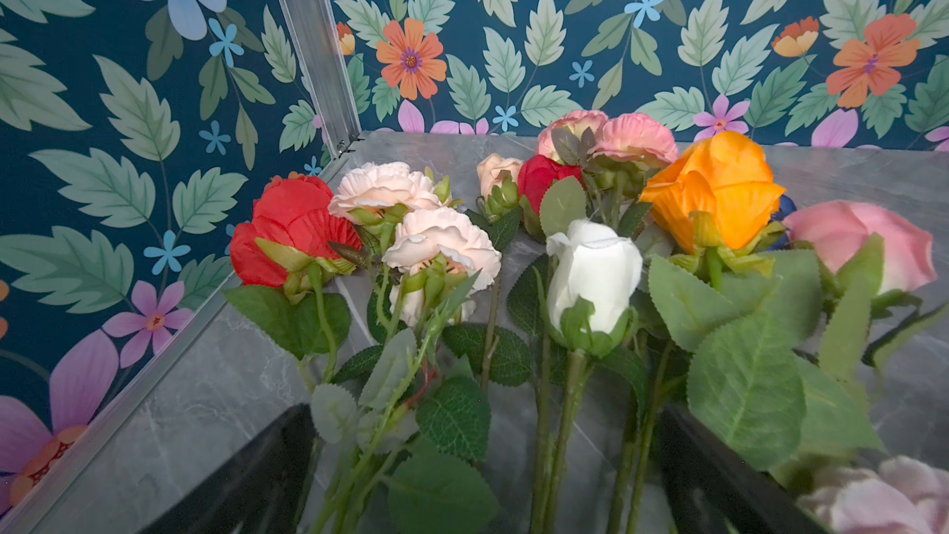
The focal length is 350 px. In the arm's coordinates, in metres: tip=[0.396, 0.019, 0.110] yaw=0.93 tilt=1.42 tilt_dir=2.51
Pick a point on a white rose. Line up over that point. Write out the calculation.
White rose: at (593, 276)
Where the gripper would land: (490, 522)
Error right in the picture ≈ 0.050 m
Error up in the picture ≈ 0.072 m
Picture right, in the arm's axes = (cos(yaw), sin(yaw)) = (cos(0.93), sin(0.93)) = (0.598, 0.802)
Picture up, in the arm's axes = (-sin(yaw), cos(yaw)) = (-0.802, 0.598)
Move = error right * picture right + error up * picture up = 0.050 * (0.598, 0.802) + 0.072 * (-0.802, 0.598) = (-0.028, 0.083) m
New position = tip + move = (0.396, 0.019) + (-0.028, 0.083) = (0.368, 0.102) m
Length of the move = sqrt((-0.028)^2 + 0.083^2) = 0.088 m
Lined up already (within 0.02 m)? 0.088 >= 0.02, so no
